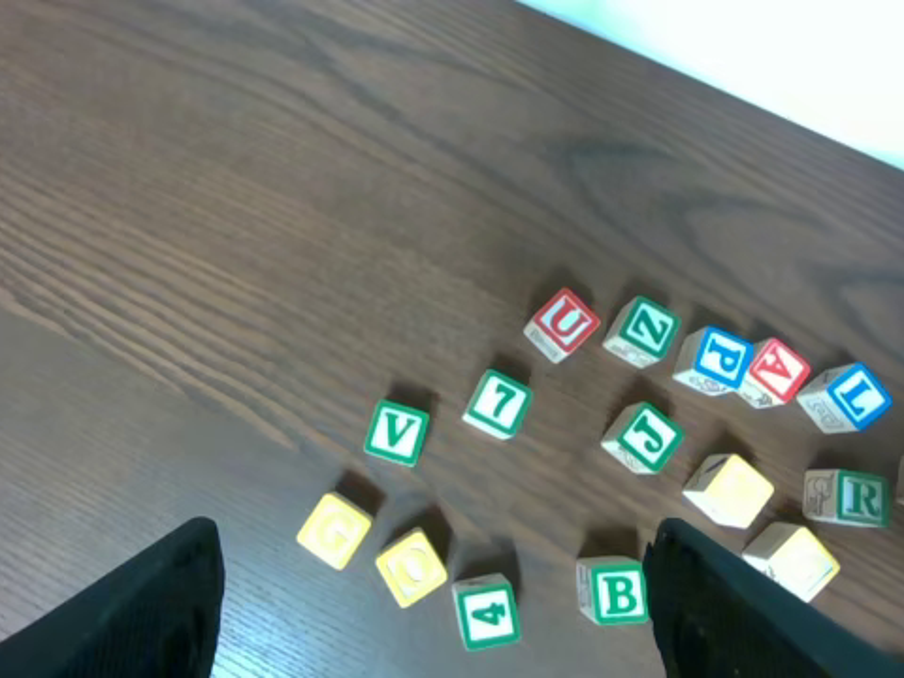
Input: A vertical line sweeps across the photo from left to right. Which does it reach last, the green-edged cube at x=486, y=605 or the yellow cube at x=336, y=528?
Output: the green-edged cube
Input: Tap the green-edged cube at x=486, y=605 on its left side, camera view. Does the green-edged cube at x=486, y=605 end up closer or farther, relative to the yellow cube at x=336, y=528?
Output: farther
